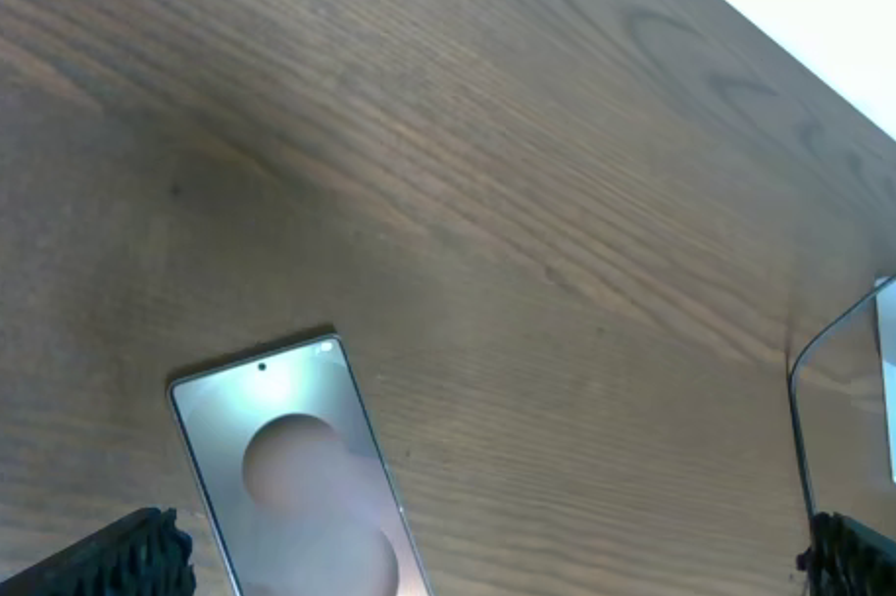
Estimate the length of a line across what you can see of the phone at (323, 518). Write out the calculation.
True span ≈ 7.7 cm
Opposite edges: (221, 554), (395, 493)
Span in the image = √((395 − 221)² + (554 − 493)²) = 184 px
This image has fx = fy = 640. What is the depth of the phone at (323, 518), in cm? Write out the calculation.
Distance = focal length × true span ÷ span in the image = 640 × 7.7 ÷ 184 = 26.8 cm
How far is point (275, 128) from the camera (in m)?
0.315
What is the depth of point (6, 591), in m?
0.069
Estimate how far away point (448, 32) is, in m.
0.393
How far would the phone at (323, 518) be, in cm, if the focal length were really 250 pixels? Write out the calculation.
Distance = focal length × true span ÷ span in the image = 250 × 7.7 ÷ 184 = 10.5 cm
